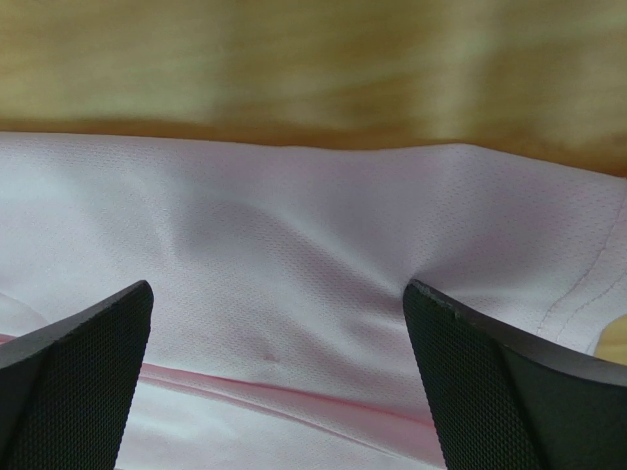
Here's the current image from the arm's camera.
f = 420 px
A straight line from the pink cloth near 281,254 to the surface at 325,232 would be 1.8 cm long.
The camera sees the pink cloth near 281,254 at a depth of 14.5 cm.
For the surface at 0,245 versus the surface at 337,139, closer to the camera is the surface at 337,139.
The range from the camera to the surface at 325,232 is 13.7 cm.
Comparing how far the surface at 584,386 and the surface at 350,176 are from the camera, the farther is the surface at 350,176.
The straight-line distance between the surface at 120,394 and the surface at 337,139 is 9.6 cm.
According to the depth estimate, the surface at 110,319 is 10.8 cm from the camera.
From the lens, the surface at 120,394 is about 11.5 cm away.
